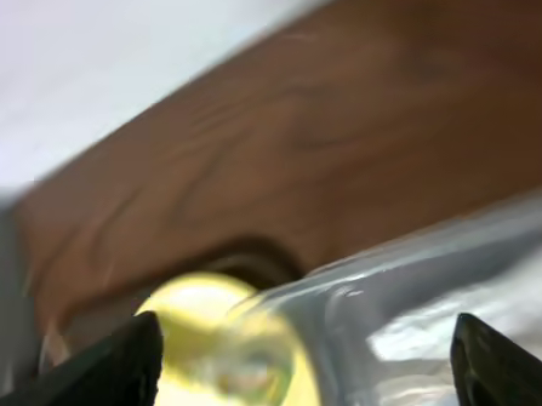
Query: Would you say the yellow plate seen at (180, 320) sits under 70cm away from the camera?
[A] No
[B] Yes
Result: [B] Yes
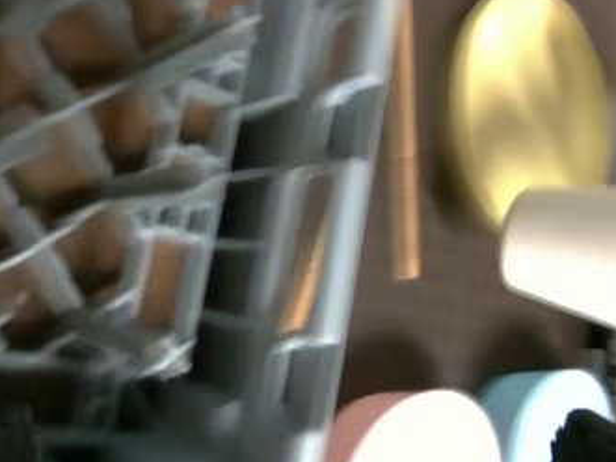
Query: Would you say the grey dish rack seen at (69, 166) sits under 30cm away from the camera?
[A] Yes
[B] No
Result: [A] Yes
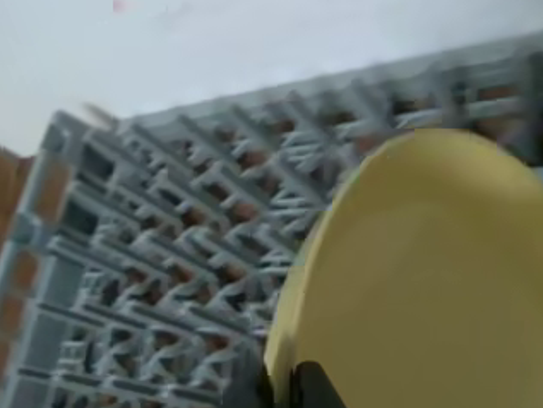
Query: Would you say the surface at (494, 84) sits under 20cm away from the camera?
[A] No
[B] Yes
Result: [A] No
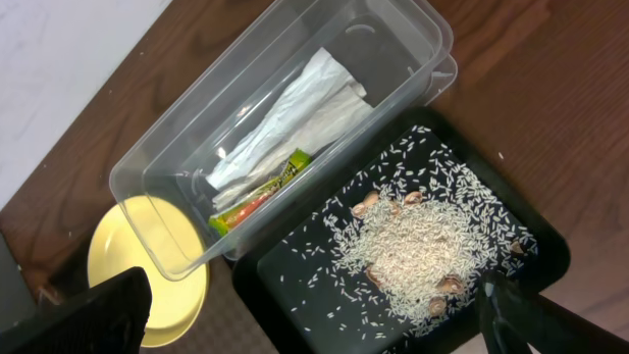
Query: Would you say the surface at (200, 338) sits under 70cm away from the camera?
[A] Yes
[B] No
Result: [A] Yes
